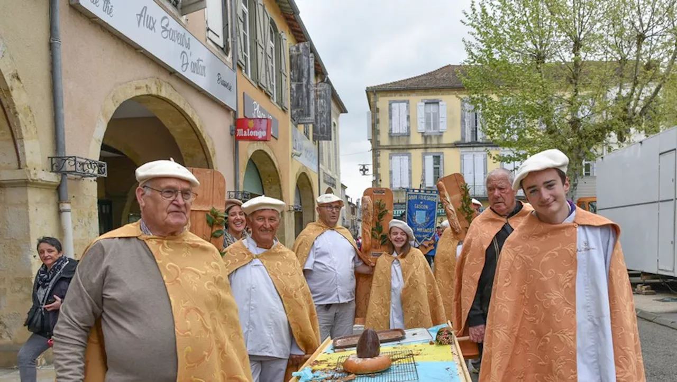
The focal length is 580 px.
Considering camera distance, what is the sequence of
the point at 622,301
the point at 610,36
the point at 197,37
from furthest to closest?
the point at 610,36, the point at 197,37, the point at 622,301

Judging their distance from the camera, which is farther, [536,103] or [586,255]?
[536,103]

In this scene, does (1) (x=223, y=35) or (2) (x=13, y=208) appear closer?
(2) (x=13, y=208)

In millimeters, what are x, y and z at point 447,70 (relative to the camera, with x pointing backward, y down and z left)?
(-37562, -7827, -7055)

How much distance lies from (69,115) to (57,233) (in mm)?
1308

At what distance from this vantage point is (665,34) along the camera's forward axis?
15.9m

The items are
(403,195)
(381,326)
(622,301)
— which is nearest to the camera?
(622,301)

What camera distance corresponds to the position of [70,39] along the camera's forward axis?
21.4 ft

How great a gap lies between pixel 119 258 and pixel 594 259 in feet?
7.10

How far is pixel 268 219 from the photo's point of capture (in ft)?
13.7

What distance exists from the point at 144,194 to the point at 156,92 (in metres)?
6.48

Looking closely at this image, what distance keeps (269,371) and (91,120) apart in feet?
14.1

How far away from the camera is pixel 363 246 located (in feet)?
19.3

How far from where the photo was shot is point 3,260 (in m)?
5.77

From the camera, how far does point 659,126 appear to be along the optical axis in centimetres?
1675

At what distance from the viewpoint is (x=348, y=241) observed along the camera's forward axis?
5.96 meters

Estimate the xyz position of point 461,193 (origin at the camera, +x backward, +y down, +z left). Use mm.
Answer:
(-5746, 26, -1226)

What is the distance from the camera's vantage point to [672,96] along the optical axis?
1627cm

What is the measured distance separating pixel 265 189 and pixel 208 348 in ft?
45.6

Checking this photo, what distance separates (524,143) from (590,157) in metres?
1.87

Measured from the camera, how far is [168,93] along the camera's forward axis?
357 inches

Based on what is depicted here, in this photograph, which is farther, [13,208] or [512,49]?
[512,49]

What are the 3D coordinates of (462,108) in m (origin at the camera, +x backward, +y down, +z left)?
(-35.84, -5.14, -7.68)
